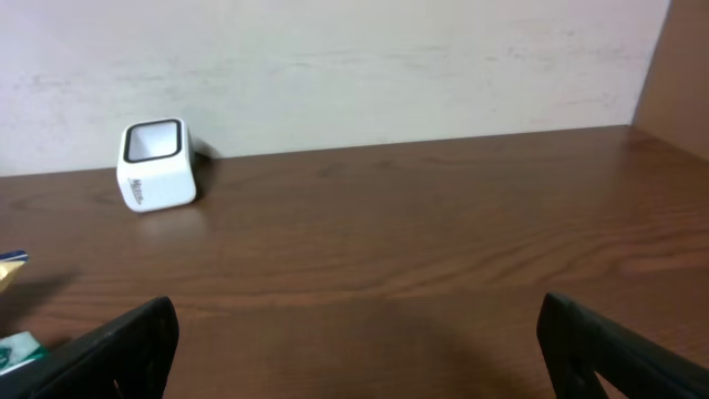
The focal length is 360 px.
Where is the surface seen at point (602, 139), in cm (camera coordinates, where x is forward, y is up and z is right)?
(57.1, 9.4, 40.2)

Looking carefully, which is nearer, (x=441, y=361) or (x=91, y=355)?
(x=91, y=355)

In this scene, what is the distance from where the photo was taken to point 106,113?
1.817 ft

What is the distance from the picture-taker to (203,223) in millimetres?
438

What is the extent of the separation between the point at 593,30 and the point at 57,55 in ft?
2.57

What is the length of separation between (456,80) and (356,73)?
158 mm

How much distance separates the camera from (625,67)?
562 millimetres

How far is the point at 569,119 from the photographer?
601 mm

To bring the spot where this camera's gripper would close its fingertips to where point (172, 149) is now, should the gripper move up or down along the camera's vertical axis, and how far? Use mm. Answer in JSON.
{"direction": "up", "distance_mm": 100}

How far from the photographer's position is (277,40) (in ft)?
1.69

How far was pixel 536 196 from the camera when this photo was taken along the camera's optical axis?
1.434 feet

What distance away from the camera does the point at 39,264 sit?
0.39m

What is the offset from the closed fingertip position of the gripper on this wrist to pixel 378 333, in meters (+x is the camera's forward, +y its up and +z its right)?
(0.189, -0.072, 0.022)

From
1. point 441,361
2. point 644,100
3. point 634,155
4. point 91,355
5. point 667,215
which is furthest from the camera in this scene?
point 644,100

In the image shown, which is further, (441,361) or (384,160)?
(384,160)

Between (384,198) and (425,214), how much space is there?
0.06 m

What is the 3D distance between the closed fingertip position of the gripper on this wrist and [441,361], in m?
0.19

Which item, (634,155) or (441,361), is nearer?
(441,361)

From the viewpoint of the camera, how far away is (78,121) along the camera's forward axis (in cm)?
55.7

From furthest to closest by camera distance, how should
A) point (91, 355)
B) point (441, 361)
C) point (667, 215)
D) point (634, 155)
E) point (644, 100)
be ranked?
1. point (644, 100)
2. point (634, 155)
3. point (667, 215)
4. point (441, 361)
5. point (91, 355)

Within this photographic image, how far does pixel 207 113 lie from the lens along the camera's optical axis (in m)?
0.56

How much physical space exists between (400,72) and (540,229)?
0.31 meters

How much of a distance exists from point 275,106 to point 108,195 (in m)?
0.28

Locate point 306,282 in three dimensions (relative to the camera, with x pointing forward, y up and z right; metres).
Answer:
(0.338, -0.079, -0.042)

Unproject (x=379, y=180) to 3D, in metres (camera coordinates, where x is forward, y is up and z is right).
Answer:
(0.499, 0.025, 0.039)

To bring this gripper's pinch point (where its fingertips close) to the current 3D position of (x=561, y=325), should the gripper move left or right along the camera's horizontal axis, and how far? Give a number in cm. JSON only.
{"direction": "right", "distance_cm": 5.1}

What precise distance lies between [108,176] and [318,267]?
42.9 cm
